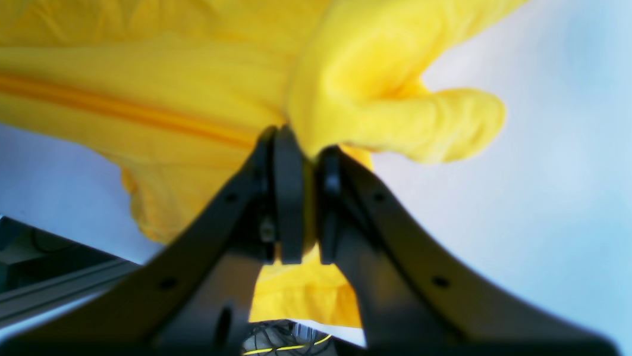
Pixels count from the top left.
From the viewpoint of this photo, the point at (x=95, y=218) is 0.270 m away.
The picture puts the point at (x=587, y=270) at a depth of 0.163 m.
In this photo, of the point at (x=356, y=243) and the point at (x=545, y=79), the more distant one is the point at (x=545, y=79).
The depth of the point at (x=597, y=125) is 0.158 m.
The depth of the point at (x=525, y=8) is 0.163 m.
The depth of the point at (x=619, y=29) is 0.152 m.
